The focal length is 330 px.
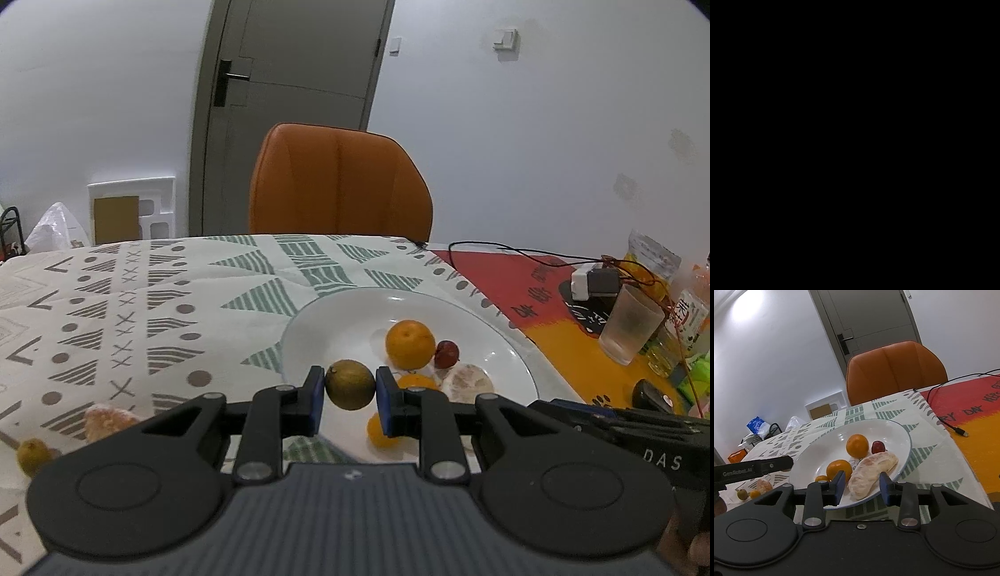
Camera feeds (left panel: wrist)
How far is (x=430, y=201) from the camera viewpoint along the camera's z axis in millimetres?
814

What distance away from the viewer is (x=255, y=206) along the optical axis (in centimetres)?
59.5

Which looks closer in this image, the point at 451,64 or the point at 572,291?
the point at 572,291

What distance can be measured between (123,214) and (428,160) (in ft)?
4.62

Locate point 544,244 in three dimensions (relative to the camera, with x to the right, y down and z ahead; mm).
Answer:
(550, -150, 828)

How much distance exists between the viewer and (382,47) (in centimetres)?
137.2

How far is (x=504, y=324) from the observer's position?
352 millimetres

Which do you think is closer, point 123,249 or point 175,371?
point 175,371

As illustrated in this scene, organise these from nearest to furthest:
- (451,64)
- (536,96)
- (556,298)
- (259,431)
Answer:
(259,431), (556,298), (536,96), (451,64)

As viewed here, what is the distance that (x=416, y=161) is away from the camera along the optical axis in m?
1.31

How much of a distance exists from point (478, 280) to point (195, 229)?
1455 millimetres

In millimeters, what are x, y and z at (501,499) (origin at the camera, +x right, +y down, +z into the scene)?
(27, 37, 48)

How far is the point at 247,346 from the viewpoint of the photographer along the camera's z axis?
0.26 m

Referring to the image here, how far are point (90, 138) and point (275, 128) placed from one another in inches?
46.55

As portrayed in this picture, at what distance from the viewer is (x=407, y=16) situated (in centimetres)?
117.2

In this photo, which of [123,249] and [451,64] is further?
[451,64]

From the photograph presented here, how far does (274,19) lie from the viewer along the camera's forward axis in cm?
109.8

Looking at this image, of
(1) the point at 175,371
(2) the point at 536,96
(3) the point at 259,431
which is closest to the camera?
(3) the point at 259,431

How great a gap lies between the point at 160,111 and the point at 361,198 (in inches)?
44.94

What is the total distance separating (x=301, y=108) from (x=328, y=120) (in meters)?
0.16

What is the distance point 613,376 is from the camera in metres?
0.34

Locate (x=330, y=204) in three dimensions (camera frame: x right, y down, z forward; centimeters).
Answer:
(-5.0, -21.6, 75.8)

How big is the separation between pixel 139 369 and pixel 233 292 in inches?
5.44
